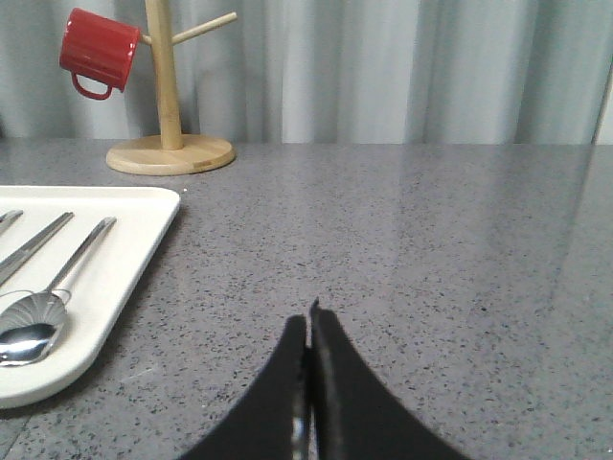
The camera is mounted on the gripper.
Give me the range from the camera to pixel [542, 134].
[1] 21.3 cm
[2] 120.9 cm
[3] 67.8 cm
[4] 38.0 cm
3
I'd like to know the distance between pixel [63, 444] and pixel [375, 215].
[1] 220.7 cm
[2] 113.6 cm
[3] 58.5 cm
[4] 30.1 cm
4
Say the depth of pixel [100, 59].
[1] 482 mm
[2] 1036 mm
1
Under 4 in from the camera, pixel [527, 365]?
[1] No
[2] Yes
1
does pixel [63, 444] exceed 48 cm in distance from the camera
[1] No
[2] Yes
1
